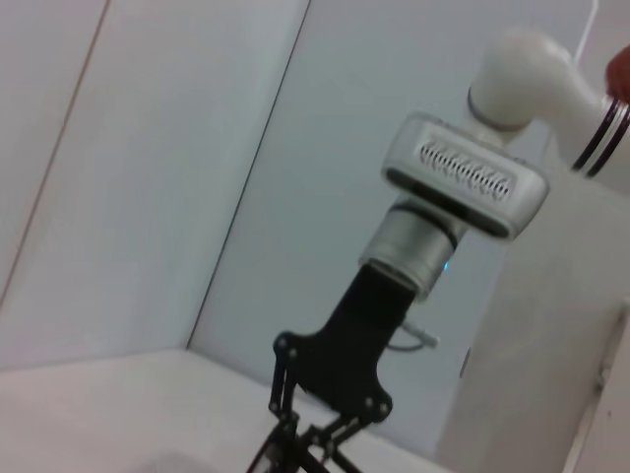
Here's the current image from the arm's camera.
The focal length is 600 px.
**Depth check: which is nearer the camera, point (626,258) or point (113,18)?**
Point (113,18)

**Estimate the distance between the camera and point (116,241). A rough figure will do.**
692 mm

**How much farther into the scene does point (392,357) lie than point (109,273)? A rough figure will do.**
159 mm

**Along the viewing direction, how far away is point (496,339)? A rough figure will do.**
1796 mm

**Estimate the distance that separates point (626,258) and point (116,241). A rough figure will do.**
1652 mm

